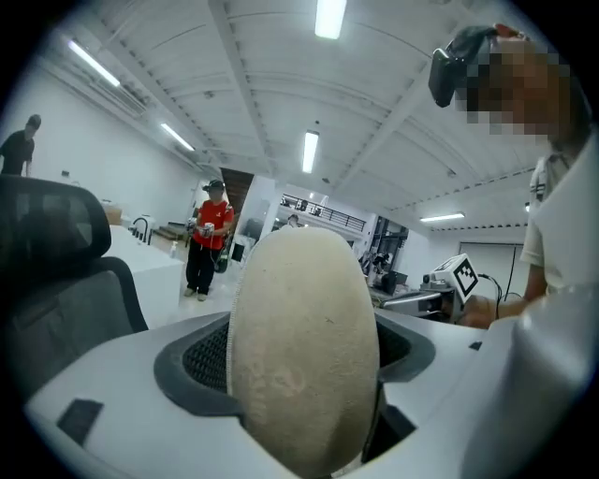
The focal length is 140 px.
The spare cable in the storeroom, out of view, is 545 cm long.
Tell me: pixel (240, 138) or pixel (211, 246), which is nearer the camera?
Pixel (211, 246).
how far away is the red shirt near (209, 241) from pixel (405, 186)
(Unit: metres)
3.7 m.
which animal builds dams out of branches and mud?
the beaver
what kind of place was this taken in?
a bright indoor lab or workshop
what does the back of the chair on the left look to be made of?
It looks like dark mesh fabric on a plastic frame.
How far does the red shirt near (209, 241) lie from the point of view of this shot (metres)?
1.6 m.
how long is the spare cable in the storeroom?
The spare cable is 545 cm long.
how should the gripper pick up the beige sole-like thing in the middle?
grip gently by its sides
